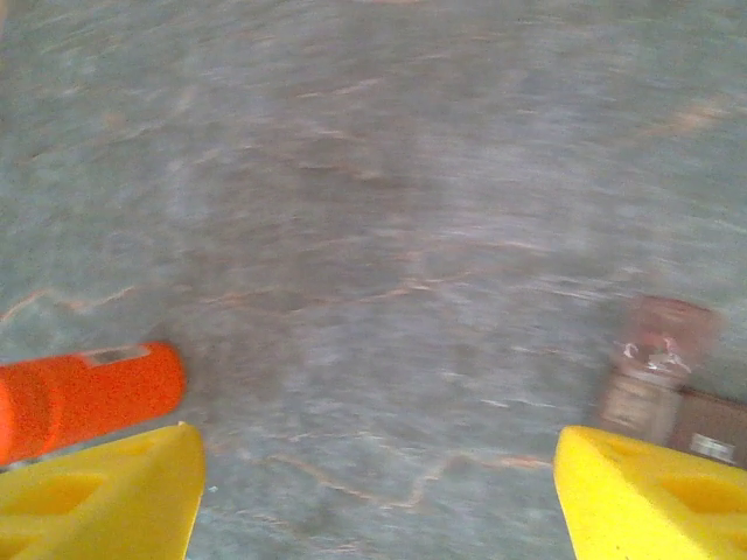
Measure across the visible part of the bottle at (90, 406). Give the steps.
Real size: about 4.9 cm
Edge pixels: (82, 354), (95, 437)
Size in pixels = sqrt((95 - 82)^2 + (437 - 354)^2) = 84 px
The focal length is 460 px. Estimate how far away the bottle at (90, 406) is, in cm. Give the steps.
Distance = focal length * real size / size in pixels = 460 * 4.9 / 84 = 26.8 cm
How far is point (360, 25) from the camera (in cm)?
26.5
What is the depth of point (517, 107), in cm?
23.0
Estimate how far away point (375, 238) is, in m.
0.260
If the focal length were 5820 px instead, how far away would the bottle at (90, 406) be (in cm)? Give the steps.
Distance = focal length * real size / size in pixels = 5820 * 4.9 / 84 = 339.5 cm
